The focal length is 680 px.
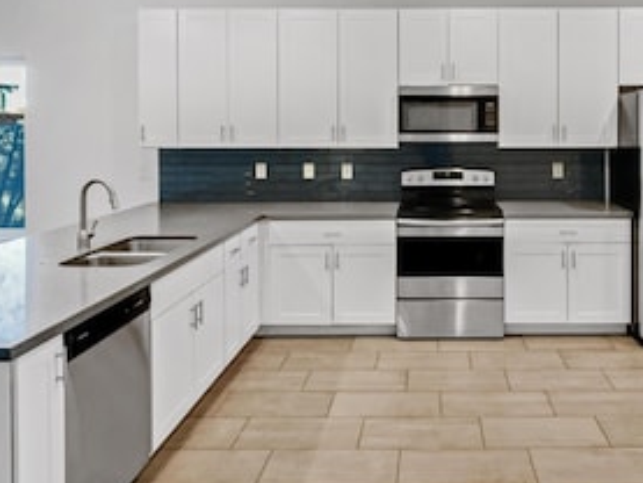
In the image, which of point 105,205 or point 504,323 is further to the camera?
point 105,205

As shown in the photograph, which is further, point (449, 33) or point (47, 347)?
point (449, 33)

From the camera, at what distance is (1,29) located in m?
5.62

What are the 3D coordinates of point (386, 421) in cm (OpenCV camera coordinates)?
(35, 88, 357)

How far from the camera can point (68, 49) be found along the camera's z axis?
5553 mm

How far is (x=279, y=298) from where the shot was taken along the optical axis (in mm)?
4903

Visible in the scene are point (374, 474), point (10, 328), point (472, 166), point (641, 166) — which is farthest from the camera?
point (472, 166)

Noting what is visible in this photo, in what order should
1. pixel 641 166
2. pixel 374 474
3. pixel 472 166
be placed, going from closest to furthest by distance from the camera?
1. pixel 374 474
2. pixel 641 166
3. pixel 472 166

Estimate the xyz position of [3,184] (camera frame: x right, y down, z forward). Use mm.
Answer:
(-2485, -508, 5912)

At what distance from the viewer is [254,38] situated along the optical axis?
16.3ft

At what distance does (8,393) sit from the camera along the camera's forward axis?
2167 millimetres

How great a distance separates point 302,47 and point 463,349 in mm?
2407

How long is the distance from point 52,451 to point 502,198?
370 centimetres

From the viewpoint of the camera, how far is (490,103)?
4.76m

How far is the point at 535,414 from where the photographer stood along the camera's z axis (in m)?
3.53

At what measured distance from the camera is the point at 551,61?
4.64 meters

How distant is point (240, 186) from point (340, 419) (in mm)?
2354

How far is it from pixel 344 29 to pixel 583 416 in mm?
3026

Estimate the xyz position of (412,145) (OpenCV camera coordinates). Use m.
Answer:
(0.72, -0.76, 5.20)

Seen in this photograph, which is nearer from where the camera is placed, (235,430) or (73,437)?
(73,437)

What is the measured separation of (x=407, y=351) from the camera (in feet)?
15.0

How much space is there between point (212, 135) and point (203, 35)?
73 cm

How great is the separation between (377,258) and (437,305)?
0.52 meters
